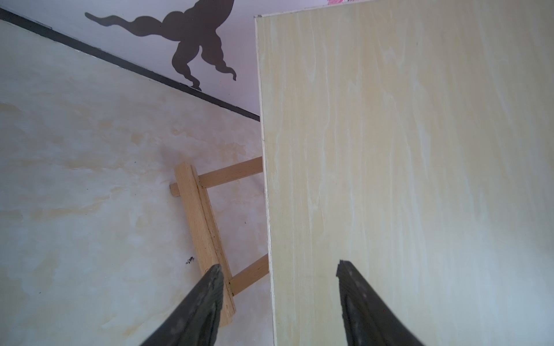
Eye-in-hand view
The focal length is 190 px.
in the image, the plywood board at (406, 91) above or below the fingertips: Above
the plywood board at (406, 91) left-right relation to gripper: Right
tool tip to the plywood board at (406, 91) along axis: 120 mm
